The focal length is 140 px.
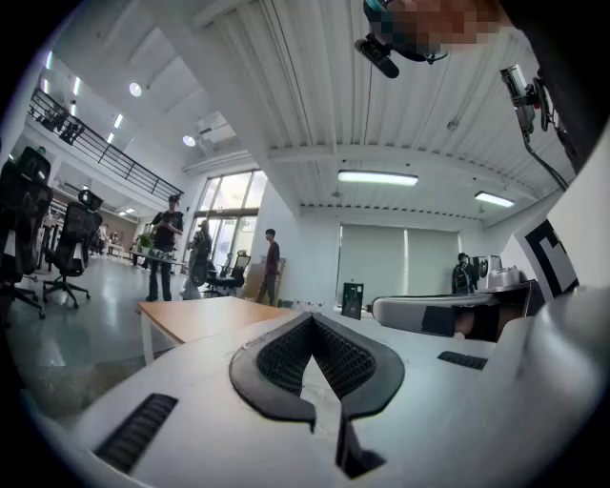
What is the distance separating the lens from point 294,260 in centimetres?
346.5

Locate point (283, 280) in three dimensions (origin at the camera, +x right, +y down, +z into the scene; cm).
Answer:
(-59.7, 90.8, 336.7)

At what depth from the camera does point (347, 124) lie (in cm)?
143.4

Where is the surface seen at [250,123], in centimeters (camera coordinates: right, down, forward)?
(-70.5, -145.3, 137.8)

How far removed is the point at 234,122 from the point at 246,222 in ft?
10.641

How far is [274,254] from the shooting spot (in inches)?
118.75

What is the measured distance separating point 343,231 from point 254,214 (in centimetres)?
263.0

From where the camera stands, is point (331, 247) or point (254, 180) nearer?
point (331, 247)

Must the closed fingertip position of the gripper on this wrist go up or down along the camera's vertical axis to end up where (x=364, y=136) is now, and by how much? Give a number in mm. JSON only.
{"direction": "up", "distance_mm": 1437}

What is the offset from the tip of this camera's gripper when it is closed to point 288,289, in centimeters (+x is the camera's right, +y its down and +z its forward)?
(-48.4, 104.6, 319.2)

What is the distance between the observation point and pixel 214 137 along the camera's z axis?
148.83 inches

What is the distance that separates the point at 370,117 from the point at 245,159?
4573 millimetres

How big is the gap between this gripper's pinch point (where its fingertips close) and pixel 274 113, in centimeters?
209.6

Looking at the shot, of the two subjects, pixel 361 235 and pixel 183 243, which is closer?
pixel 361 235

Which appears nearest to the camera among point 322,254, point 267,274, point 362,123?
point 362,123

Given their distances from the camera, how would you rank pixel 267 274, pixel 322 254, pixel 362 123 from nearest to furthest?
pixel 362 123
pixel 267 274
pixel 322 254

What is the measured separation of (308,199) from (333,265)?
1683mm

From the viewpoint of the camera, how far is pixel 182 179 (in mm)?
4703

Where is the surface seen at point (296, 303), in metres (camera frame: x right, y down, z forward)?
(-0.267, 1.406, 3.182)

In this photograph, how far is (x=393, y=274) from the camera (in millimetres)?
3177

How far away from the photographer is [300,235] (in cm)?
359.9

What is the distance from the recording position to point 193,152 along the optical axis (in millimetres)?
4424

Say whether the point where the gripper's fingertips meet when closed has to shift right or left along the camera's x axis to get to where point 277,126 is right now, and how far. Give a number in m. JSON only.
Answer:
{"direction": "left", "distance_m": 0.404}

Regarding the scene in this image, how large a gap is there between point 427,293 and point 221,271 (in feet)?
16.311

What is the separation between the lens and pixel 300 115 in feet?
4.530

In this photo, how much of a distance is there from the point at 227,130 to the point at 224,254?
3989mm
